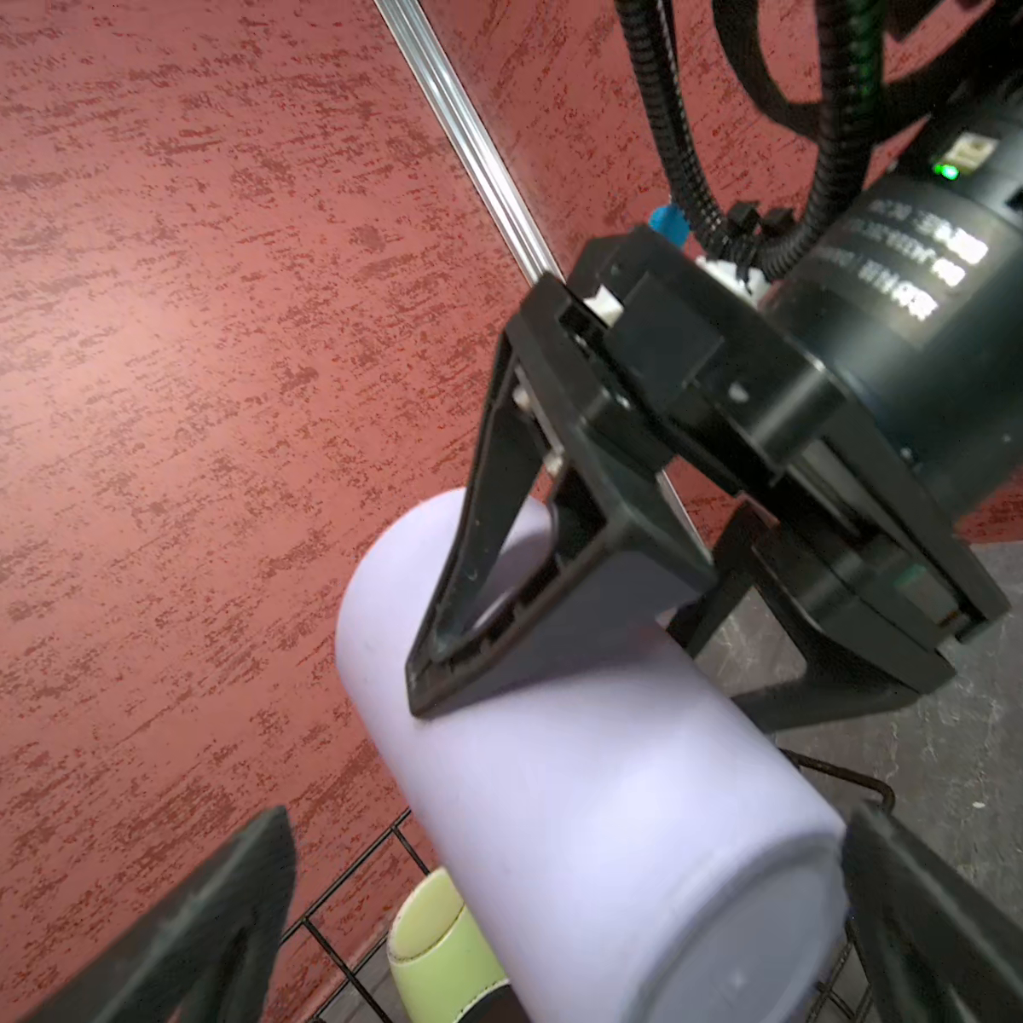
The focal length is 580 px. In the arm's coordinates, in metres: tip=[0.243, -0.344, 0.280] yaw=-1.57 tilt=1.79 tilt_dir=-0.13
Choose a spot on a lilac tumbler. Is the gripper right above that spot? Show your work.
Lilac tumbler: pixel (595, 799)
Going straight down, the gripper lands at: (572, 839)
Gap right in the image: about 0.005 m
Gap up in the image: about 0.005 m
Image right, in the arm's axes = (cos(yaw), sin(yaw)) = (cos(-1.57), sin(-1.57)) = (0.001, -1.000)
Image up, in the arm's axes = (-sin(yaw), cos(yaw)) = (1.000, 0.001)
Move = gap right * image right + gap up * image up = 0.005 * (0.001, -1.000) + 0.005 * (1.000, 0.001) = (0.005, -0.005) m
Target = tip + move = (0.243, -0.344) + (0.005, -0.005) = (0.248, -0.349) m
Length of the move = sqrt(0.005^2 + (-0.005)^2) = 0.007 m
Lined up (within 0.02 m)? 0.007 < 0.02, so yes
